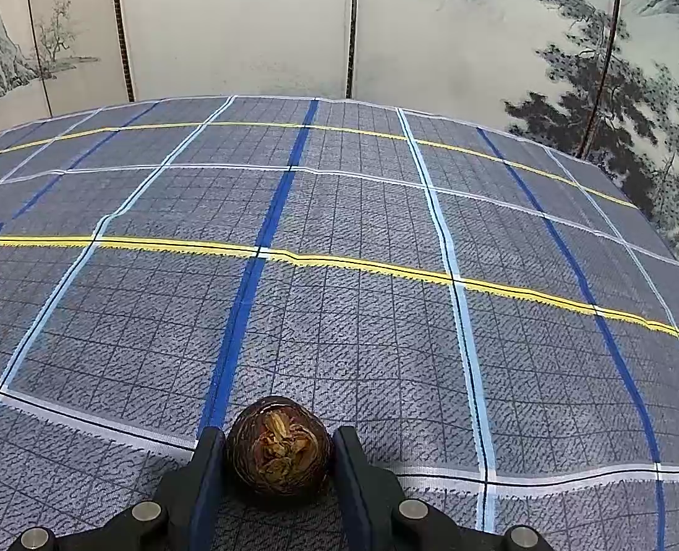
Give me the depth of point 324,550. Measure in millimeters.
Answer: 93
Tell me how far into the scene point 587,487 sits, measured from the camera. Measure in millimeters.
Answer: 115
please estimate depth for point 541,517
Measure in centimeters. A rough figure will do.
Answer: 11
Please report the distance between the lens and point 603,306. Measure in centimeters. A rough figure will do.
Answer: 21
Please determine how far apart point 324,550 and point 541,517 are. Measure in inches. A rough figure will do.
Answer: 3
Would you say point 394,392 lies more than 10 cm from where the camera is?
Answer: yes
